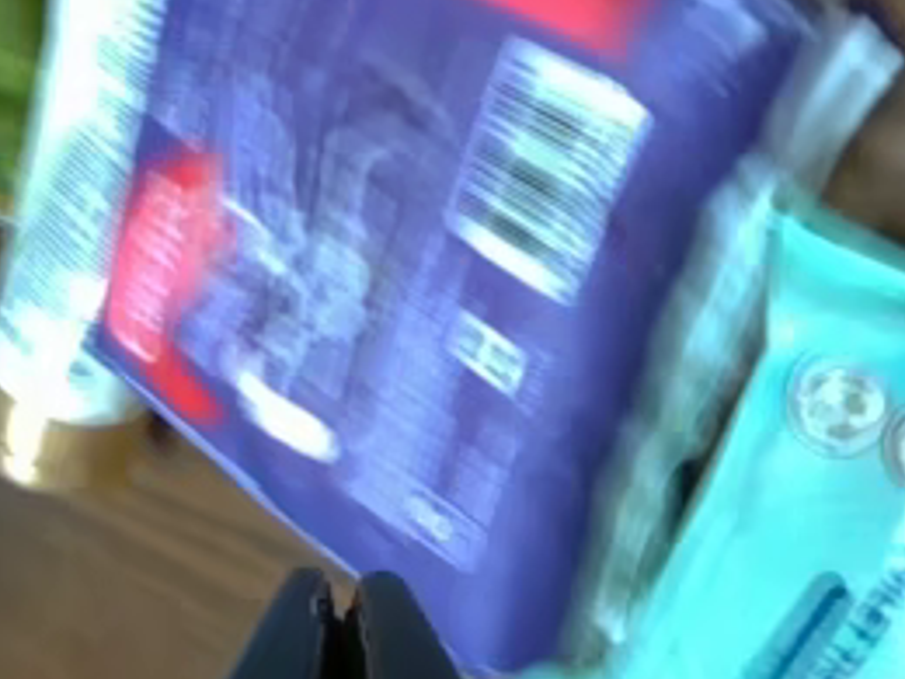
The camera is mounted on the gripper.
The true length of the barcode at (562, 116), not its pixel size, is 33 millimeters.
